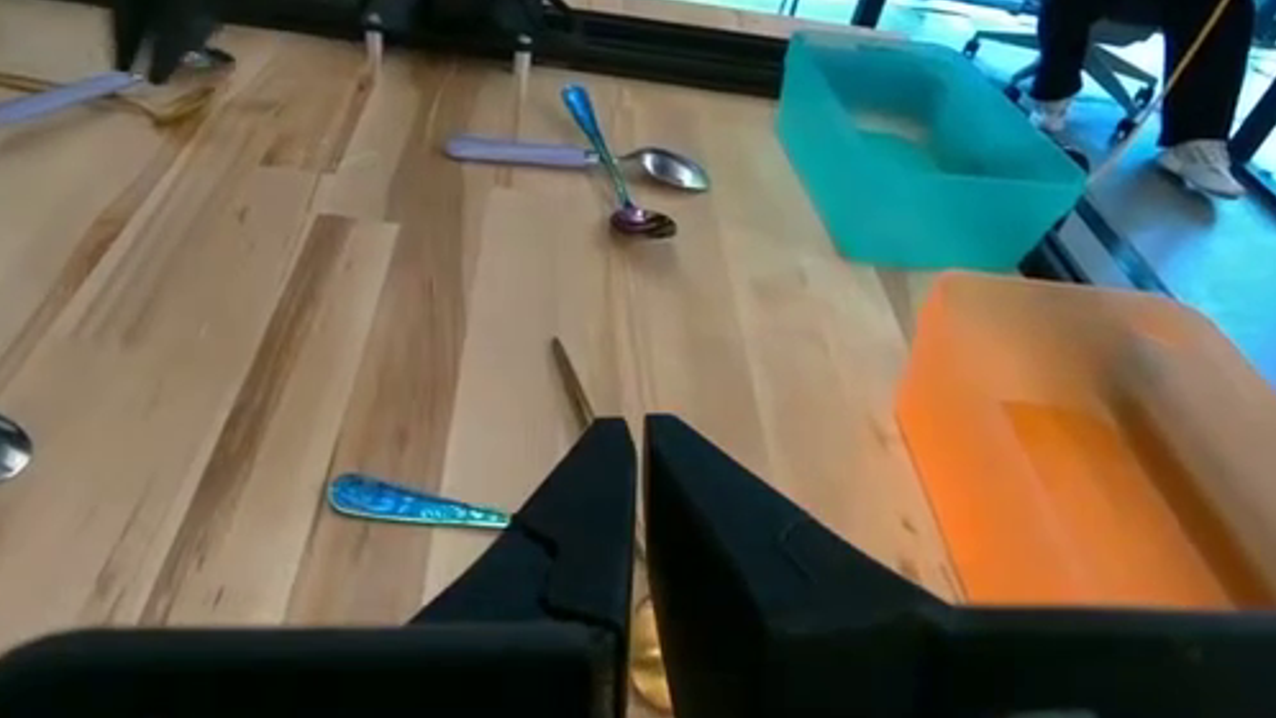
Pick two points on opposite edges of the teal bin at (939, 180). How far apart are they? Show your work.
Physical span ~ 18.1 cm
Edges: (779, 138), (1084, 179)
Apparent span = sqrt((1084 - 779)**2 + (179 - 138)**2) = 308 px
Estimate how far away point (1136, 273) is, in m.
2.197
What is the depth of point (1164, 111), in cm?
265.0
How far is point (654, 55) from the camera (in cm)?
62.9
